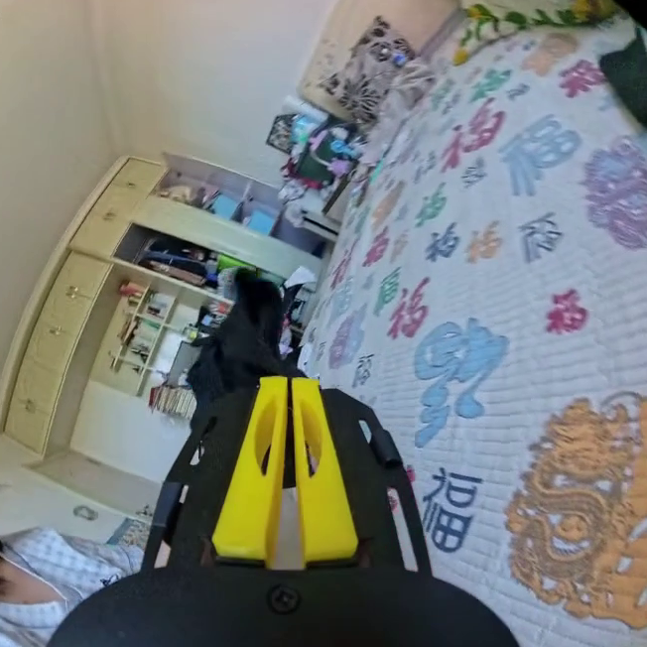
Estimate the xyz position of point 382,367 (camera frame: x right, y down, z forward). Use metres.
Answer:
(0.100, 0.072, 0.465)

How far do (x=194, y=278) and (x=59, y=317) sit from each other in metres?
1.45

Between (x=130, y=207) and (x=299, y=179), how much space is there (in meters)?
1.80

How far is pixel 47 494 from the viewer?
112.1 centimetres

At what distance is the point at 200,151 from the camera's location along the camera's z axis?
7.798 ft

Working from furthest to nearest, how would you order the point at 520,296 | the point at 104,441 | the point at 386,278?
the point at 104,441 > the point at 386,278 > the point at 520,296

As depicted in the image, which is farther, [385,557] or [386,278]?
[386,278]

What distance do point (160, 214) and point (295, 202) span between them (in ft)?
4.80

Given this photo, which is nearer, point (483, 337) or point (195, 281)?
point (483, 337)

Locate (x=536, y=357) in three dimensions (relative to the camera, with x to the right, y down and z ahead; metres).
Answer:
(0.196, 0.020, 0.217)

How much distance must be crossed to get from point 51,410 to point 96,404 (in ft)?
1.89

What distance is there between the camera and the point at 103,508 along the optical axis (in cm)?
139.3

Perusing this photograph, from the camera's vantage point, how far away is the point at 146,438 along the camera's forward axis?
7.877 feet

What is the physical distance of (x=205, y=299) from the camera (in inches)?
101.22

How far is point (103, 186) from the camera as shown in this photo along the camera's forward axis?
2343 mm

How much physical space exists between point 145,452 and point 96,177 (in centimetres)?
314.1

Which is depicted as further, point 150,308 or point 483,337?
point 150,308

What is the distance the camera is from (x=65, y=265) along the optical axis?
2.10 meters

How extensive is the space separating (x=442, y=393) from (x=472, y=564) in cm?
19.0

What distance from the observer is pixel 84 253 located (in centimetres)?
218.2

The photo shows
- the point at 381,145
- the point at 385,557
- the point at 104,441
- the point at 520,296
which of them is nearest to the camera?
the point at 385,557

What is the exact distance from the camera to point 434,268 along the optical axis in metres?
0.44

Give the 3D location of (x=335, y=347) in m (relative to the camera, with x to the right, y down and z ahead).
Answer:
(0.032, 0.062, 0.730)
